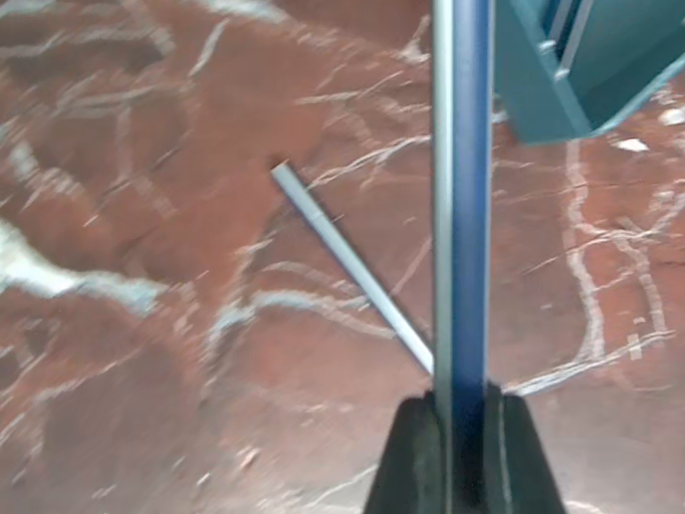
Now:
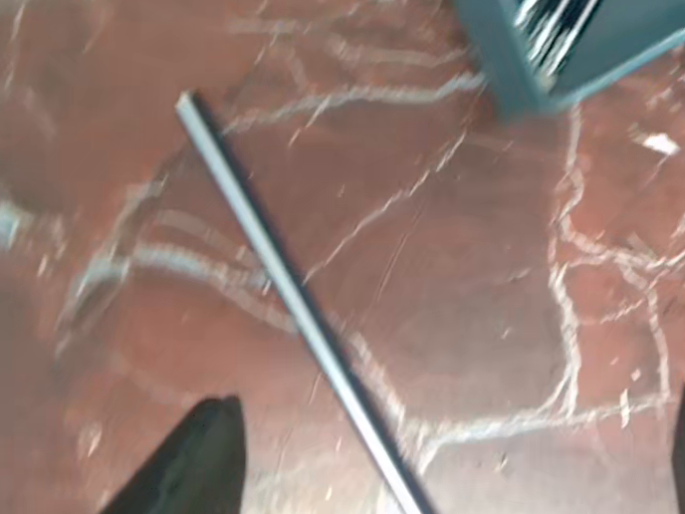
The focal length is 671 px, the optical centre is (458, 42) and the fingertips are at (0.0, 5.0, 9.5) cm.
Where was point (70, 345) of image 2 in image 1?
[213, 384]
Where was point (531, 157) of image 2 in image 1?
[544, 170]
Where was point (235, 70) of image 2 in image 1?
[311, 136]
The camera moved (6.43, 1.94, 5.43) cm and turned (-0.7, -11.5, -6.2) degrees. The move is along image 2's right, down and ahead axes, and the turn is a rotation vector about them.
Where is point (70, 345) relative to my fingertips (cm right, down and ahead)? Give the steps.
Same point in image 1: (213, 384)
Lens distortion: small
Corrected for the turn = (213, 384) rotated by (0.7, 11.5, 6.2) degrees = (325, 336)
Parallax in x = 325 - 70 = 255 px
Pixels from centre = 325 - 458 = -133 px
Depth = (focal length * move right - pixels from centre * move ahead) / parallax = (671 * 6.43 - (-133) * 5.43) / 255 = (4314.53 - (-722.19)) / 255 = 5036.72 / 255 = 19.8 cm
Right of the camera: about -11.5 cm
Down from the camera: about 8.3 cm
From the fingertips = (right, down, depth) - fingertips = (-11.5, 8.3, 19.8) - (0.0, 5.0, 9.5) = (-11.5, 3.3, 10.3) cm
Would the fingertips close on that exact spot? no
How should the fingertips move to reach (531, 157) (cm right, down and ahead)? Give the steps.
Same point in image 1: (544, 170)
Lens distortion: small
Corrected for the turn = (544, 170) rotated by (0.7, 11.5, 6.2) degrees = (671, 184)
Parallax in x = 671 - 531 = 140 px
Pixels from centre = 671 - 458 = 213 px
Depth = (focal length * move right - pixels from centre * move ahead) / parallax = (671 * 6.43 - 213 * 5.43) / 140 = (4314.53 - 1156.59) / 140 = 3157.94 / 140 = 22.6 cm
Right of the camera: about 2.4 cm
Down from the camera: about 3.6 cm
From the fingertips = (right, down, depth) - fingertips = (2.4, 3.6, 22.6) - (0.0, 5.0, 9.5) = (2.4, -1.4, 13.1) cm
Would the fingertips close on that exact spot? no
